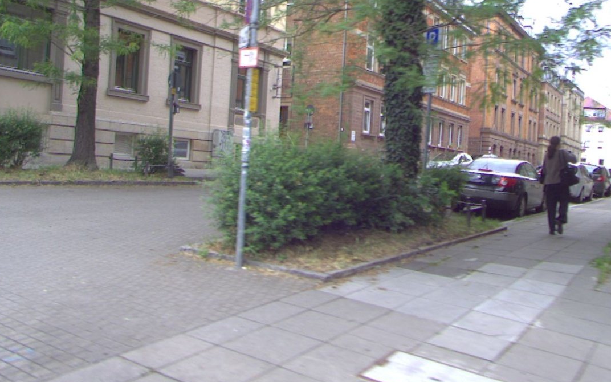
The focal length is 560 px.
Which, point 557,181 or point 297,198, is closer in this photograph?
point 297,198

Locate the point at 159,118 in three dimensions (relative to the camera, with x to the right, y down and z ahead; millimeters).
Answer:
(-4878, -2346, 19287)

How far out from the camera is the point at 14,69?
15538 millimetres

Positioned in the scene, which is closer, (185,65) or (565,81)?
(565,81)

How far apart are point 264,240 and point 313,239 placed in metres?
0.82

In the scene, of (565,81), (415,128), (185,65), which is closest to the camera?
(565,81)

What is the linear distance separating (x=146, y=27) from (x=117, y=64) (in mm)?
1472

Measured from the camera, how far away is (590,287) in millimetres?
5599

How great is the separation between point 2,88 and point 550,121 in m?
64.7

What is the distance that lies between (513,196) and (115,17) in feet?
42.3

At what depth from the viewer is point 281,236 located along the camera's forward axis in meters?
5.97

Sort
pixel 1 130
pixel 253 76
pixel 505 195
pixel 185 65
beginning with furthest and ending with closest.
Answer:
pixel 185 65
pixel 505 195
pixel 1 130
pixel 253 76

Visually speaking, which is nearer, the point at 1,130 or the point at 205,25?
the point at 1,130

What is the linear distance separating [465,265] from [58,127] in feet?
43.9

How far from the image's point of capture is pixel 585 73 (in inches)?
312

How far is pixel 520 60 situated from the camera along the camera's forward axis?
574cm

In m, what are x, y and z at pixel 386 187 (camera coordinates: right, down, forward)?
(1.22, -0.05, 8.28)

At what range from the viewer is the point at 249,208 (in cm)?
589

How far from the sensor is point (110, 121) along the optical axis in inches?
696

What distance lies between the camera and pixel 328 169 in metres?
6.15

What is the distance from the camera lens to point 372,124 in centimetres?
3119

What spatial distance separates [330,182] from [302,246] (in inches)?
31.1

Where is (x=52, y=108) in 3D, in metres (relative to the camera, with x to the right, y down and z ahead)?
(-7.03, -2.22, 16.19)
